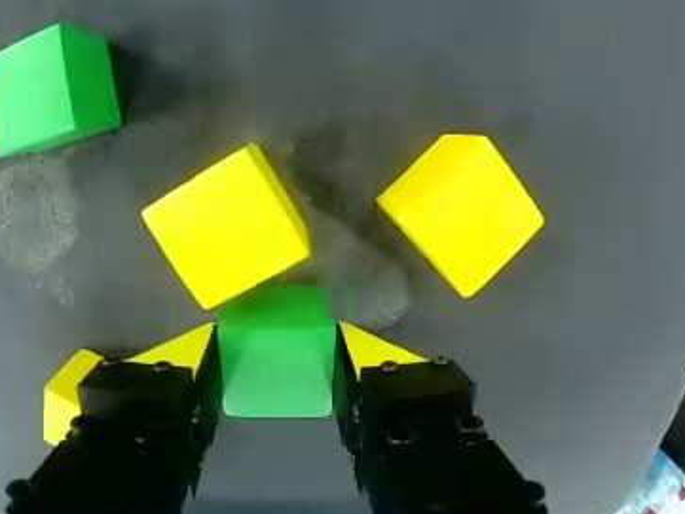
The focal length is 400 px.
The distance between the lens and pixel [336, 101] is 10.6 cm.
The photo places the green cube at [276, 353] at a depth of 10.4 cm.
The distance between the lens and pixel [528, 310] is 13.0 cm.
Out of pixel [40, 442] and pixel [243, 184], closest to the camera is pixel [243, 184].
